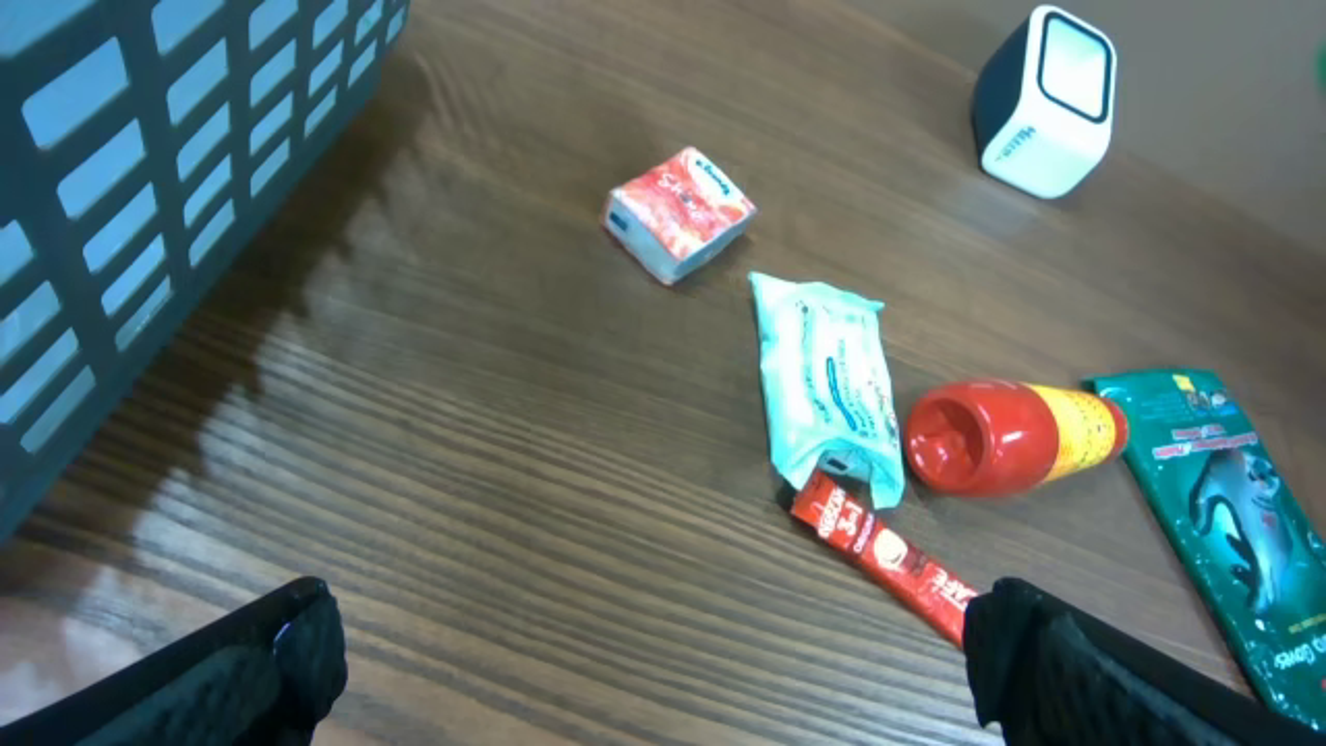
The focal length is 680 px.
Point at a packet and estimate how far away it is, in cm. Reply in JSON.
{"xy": [821, 351], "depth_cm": 33.6}
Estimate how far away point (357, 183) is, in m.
0.32
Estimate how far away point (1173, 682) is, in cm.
6.4
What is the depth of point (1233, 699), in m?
0.06
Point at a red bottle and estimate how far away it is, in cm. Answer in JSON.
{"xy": [1001, 434], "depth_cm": 32.0}
